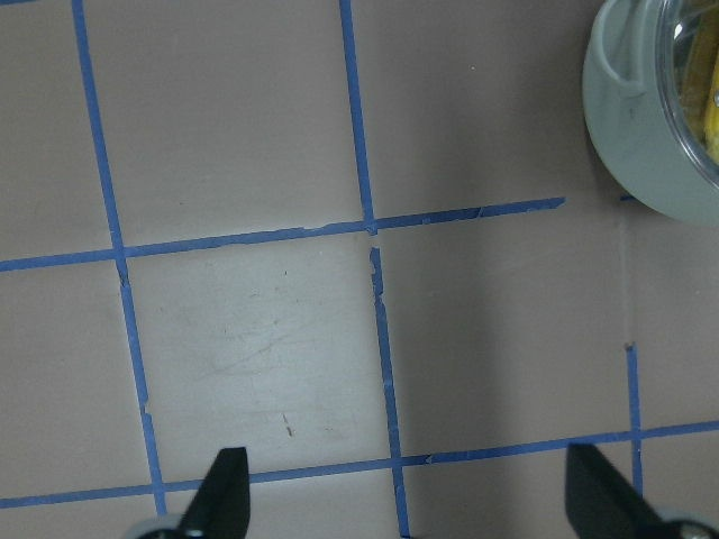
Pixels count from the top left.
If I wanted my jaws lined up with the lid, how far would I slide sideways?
right 253mm
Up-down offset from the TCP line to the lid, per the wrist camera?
up 220mm
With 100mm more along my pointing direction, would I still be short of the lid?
yep
